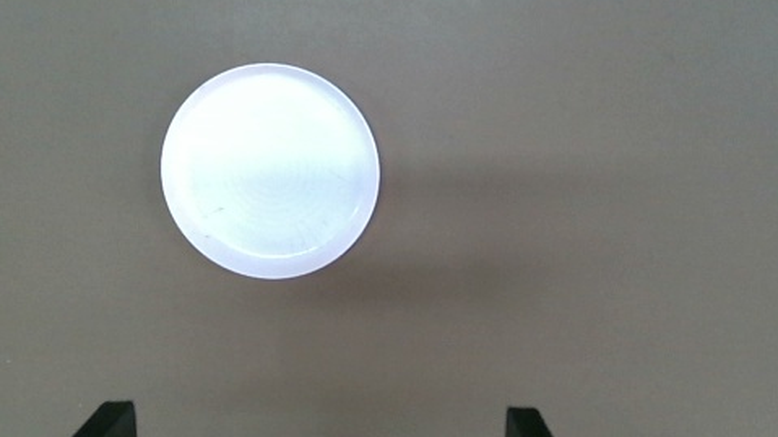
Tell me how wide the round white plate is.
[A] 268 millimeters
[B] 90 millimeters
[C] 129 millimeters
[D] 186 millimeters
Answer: D
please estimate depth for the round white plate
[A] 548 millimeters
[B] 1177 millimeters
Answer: A
